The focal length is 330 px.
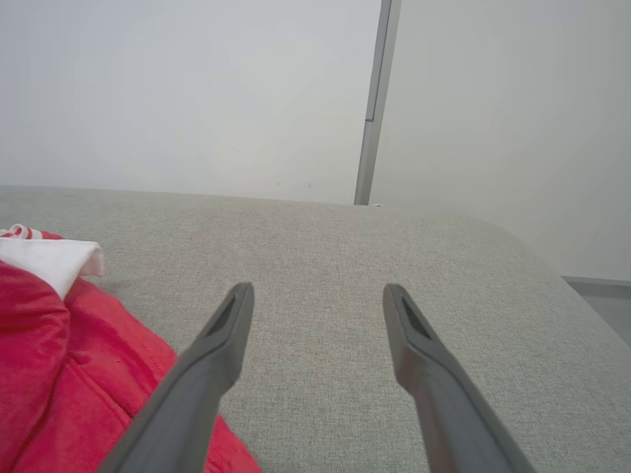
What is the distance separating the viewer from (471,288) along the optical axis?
327mm

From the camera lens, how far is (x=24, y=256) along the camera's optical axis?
0.201 m

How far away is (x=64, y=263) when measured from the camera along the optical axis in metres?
0.210

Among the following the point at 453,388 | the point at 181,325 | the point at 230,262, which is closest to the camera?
the point at 453,388

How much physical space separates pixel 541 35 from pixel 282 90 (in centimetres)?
46.6

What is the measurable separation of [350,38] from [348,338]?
1.673 ft

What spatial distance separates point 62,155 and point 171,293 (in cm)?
57.2

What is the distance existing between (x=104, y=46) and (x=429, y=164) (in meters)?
0.639

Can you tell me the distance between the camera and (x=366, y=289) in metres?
0.306

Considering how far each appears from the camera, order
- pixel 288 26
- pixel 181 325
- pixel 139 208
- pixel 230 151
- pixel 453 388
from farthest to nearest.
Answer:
pixel 230 151 > pixel 288 26 > pixel 139 208 > pixel 181 325 > pixel 453 388

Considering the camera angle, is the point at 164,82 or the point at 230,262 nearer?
the point at 230,262

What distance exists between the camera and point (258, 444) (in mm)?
188

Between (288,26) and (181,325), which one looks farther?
(288,26)

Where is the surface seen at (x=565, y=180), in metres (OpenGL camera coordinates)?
(0.546, 0.123, -0.707)

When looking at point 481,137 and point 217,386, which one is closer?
point 217,386

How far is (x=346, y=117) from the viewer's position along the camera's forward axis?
61.8cm

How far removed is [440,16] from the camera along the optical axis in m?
0.545

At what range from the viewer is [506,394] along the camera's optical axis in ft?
0.750

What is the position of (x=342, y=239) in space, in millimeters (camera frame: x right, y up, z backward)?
(32, -4, -379)

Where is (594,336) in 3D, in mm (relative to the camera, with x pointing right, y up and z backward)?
(255, -92, -293)

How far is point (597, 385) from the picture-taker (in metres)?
0.244

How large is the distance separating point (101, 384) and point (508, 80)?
738 mm

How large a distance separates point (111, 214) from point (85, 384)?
0.863 ft
